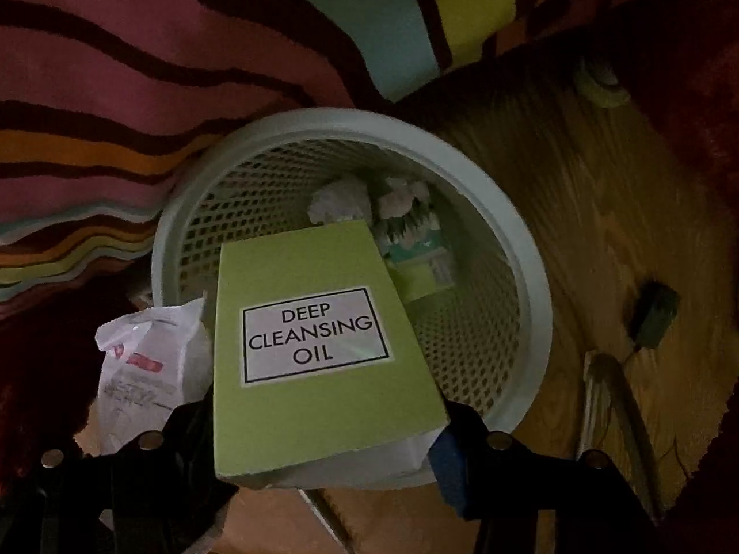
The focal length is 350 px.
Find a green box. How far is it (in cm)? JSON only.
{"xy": [326, 392], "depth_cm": 8.1}
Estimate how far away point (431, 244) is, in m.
0.318
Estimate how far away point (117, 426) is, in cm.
12.4
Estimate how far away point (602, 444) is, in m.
0.365
